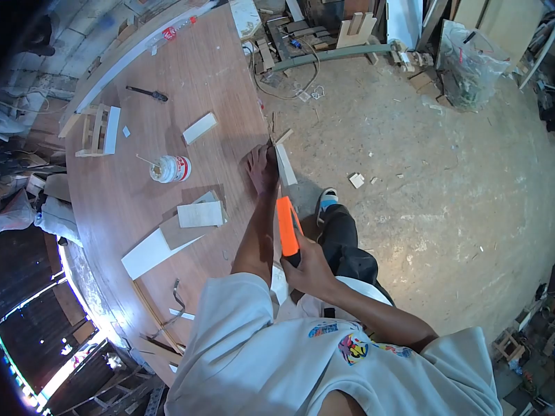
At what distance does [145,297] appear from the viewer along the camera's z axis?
77.1 cm

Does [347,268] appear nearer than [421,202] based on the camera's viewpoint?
Yes

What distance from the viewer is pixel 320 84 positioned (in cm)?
122.3

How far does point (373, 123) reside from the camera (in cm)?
121.9

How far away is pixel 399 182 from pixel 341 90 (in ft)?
2.39

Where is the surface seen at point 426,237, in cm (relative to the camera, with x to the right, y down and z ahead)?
(108.4, 21.1, 128.2)

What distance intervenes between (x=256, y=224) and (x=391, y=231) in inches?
47.16

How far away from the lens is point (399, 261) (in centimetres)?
133.1

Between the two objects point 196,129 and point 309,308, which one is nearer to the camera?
point 309,308

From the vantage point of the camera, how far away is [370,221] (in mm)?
1311

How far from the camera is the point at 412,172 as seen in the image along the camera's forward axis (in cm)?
121.6

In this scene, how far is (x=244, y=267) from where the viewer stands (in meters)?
0.35

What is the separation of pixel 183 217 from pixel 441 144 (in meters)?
1.62

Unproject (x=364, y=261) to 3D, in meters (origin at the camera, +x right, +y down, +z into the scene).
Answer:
(0.228, 0.142, 0.516)

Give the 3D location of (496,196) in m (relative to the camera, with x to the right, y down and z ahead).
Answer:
(1.917, -0.133, 1.132)

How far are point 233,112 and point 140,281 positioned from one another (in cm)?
79.1

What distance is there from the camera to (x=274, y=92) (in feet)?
4.25

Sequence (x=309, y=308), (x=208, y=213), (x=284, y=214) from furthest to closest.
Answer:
(x=208, y=213) → (x=309, y=308) → (x=284, y=214)

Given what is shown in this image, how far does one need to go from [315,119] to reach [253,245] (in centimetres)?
112.4

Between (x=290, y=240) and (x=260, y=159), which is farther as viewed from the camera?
(x=260, y=159)

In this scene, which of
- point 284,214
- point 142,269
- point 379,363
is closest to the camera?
point 379,363

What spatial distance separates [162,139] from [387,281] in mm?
1613

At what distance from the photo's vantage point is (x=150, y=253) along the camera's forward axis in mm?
697
